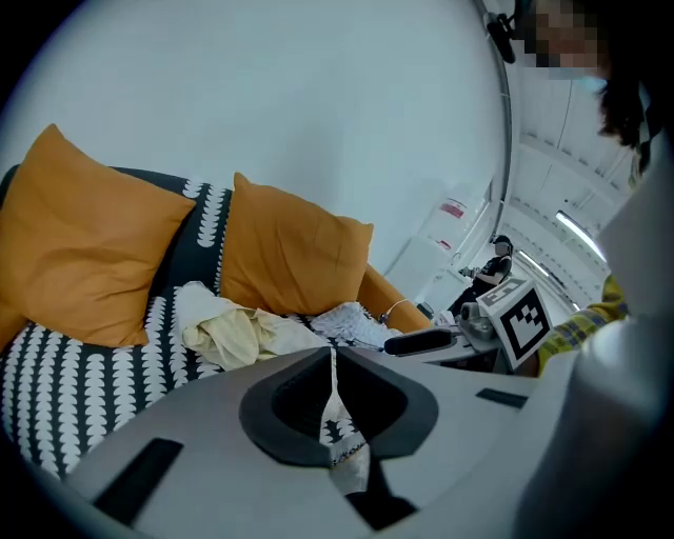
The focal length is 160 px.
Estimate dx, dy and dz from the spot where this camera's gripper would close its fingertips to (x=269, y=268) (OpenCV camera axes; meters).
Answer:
(-0.159, -0.060, 0.258)

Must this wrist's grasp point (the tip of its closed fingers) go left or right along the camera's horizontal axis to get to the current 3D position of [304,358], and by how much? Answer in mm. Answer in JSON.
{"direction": "left", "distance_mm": 25}

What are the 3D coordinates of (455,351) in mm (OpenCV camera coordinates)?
(132, 85, 135)

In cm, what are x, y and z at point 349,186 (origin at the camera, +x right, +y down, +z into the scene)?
(6.9, -34.0, 59.0)

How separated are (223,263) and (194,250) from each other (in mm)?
121

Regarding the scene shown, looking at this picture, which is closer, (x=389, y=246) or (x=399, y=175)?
(x=399, y=175)

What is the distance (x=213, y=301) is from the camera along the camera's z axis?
286 mm

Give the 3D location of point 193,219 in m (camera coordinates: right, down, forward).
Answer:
(-0.352, -0.134, 0.320)

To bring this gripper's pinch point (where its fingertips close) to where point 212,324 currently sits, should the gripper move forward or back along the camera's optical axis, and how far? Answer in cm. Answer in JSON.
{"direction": "forward", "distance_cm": 13.9}

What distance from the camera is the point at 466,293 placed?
1682mm

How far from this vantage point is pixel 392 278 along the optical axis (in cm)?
113.4

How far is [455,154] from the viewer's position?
764 millimetres

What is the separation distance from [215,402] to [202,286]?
0.403m

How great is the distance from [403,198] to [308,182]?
1.857 feet

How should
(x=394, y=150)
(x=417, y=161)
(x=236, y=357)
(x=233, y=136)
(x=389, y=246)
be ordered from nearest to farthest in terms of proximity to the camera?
(x=236, y=357) → (x=233, y=136) → (x=394, y=150) → (x=417, y=161) → (x=389, y=246)

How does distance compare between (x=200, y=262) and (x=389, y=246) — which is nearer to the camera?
(x=200, y=262)

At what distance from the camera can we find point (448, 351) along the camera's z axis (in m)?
0.141

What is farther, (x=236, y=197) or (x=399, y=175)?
(x=399, y=175)

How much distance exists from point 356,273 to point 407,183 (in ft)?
1.924

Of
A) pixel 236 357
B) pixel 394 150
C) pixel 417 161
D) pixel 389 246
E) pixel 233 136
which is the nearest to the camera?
pixel 236 357

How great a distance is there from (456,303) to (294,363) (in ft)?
7.874

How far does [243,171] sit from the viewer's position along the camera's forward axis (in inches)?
14.96

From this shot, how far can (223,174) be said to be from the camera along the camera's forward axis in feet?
1.168

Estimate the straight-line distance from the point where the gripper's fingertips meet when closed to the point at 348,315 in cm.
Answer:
42.3

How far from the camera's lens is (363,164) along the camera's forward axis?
0.557 metres

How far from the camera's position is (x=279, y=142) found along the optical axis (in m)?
0.379

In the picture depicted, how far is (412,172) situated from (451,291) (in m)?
1.529
